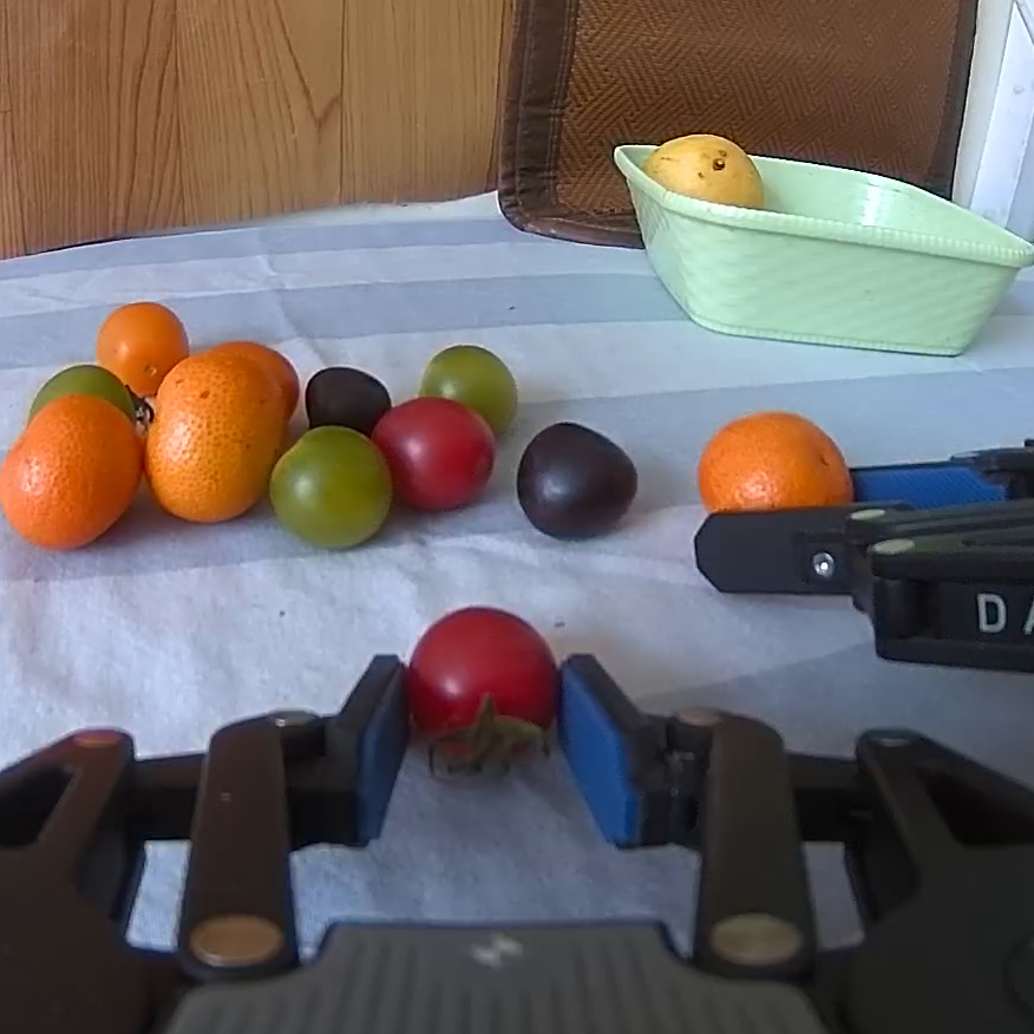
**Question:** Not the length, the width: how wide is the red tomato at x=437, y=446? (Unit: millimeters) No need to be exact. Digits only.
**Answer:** 27

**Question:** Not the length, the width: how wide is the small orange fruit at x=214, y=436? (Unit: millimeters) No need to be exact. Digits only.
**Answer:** 31

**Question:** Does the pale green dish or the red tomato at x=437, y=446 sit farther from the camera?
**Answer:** pale green dish

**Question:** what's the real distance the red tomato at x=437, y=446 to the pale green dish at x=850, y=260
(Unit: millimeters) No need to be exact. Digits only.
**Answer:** 196

